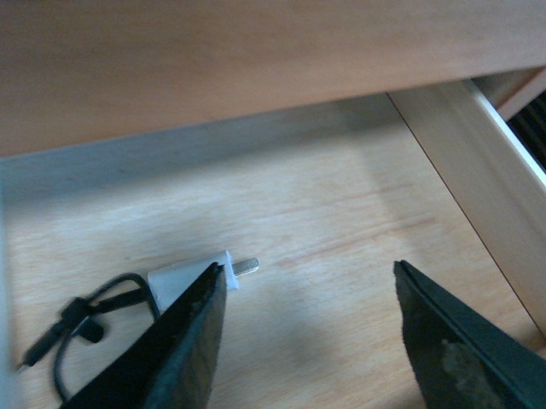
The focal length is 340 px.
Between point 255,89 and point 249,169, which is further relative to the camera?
point 249,169

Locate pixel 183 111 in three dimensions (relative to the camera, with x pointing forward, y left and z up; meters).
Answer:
(0.138, 0.036, 0.040)

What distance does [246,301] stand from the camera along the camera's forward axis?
0.791 feet

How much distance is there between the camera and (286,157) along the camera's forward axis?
0.971 feet

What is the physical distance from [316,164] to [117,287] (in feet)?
0.599

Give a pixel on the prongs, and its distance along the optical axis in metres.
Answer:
[247,265], 0.249 metres

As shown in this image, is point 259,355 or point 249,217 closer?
point 259,355

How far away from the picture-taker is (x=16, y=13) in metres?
0.077

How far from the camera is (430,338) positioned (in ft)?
0.260

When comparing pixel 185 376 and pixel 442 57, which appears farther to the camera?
pixel 442 57

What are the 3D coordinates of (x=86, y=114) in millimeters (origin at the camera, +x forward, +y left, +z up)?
(123, 68, 35)

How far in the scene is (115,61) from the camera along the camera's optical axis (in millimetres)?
103

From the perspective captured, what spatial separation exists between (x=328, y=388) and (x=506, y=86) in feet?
0.800

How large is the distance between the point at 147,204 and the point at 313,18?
185 millimetres

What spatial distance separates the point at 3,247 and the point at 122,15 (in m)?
0.202

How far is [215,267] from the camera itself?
3.74 inches

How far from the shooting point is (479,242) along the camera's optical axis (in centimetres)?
28.3

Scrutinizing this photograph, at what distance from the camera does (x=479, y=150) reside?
0.259 meters
